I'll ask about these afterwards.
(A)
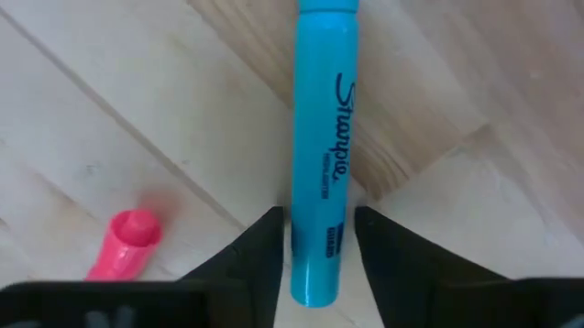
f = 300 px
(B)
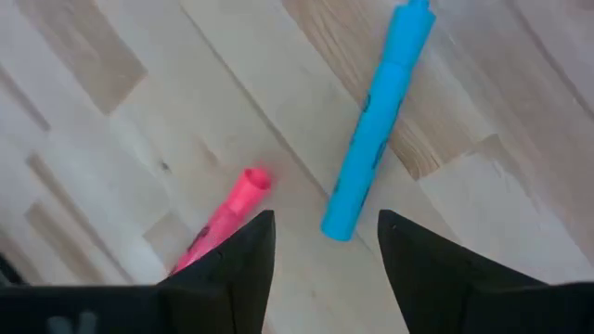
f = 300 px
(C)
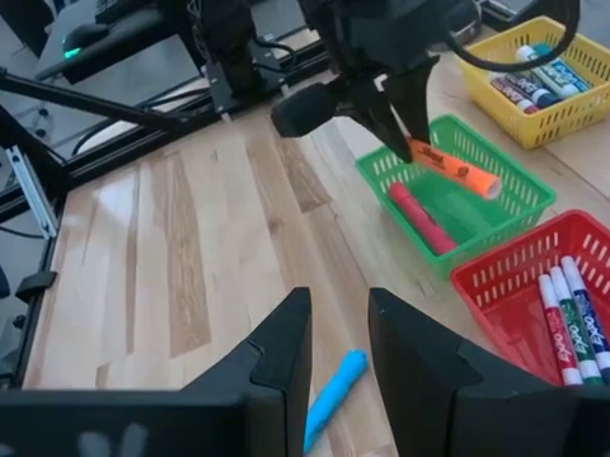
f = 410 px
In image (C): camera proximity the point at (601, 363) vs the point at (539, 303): The point at (601, 363).
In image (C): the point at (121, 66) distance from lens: 176.8 centimeters.
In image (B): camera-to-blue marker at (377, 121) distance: 14.3 centimeters.
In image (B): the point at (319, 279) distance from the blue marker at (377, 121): 10.5 centimeters.
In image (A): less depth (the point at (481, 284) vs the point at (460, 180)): The point at (481, 284).
